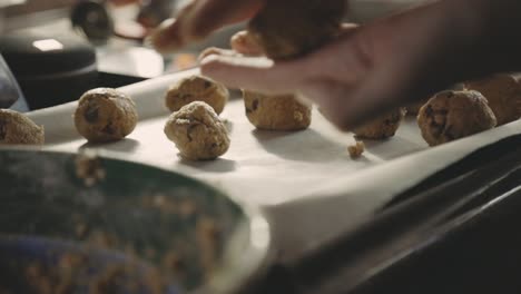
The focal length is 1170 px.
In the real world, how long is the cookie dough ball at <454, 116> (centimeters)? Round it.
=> 4cm.
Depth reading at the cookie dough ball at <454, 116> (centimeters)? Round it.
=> 63cm.
